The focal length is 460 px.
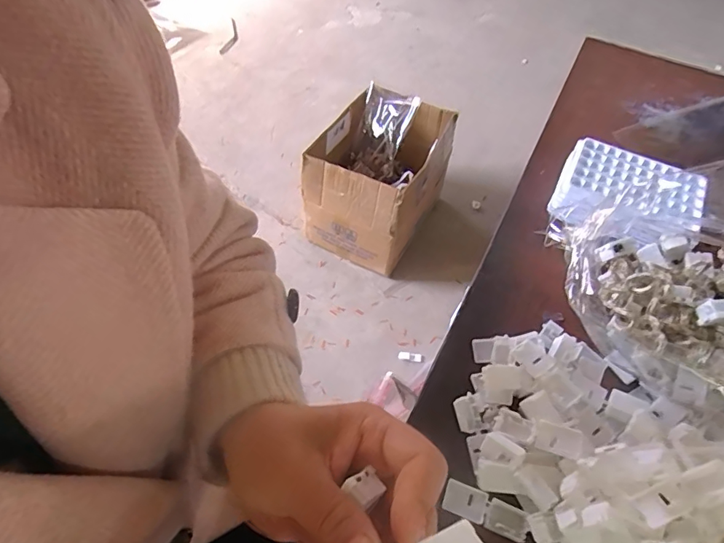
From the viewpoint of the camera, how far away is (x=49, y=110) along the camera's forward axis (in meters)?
0.20

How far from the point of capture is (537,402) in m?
0.33

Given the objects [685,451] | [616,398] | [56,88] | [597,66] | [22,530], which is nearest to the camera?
[22,530]

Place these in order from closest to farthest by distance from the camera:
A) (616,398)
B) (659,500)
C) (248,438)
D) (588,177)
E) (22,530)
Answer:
(22,530), (248,438), (659,500), (616,398), (588,177)

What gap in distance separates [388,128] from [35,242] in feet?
3.84

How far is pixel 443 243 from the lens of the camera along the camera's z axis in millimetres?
1419

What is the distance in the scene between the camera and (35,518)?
17.9 cm

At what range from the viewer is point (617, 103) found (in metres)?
0.60

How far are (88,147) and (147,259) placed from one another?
0.188 feet

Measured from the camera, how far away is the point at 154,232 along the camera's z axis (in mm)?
234

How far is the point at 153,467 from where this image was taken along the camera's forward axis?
0.26 meters

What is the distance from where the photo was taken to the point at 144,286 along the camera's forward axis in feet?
0.76

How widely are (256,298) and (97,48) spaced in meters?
0.17

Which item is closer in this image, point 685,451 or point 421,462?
point 421,462

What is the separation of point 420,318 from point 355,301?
0.18 metres

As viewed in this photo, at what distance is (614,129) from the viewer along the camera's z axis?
566 millimetres

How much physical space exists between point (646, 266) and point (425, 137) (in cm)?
102.0

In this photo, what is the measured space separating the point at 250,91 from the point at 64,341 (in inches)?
65.60

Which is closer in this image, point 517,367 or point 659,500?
point 659,500

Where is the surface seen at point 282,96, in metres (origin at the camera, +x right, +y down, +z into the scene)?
(-0.295, -0.647, 1.721)

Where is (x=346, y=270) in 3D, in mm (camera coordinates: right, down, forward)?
(-44, -3, 1291)

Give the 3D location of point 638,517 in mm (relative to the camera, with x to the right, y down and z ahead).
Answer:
(162, 144, 273)
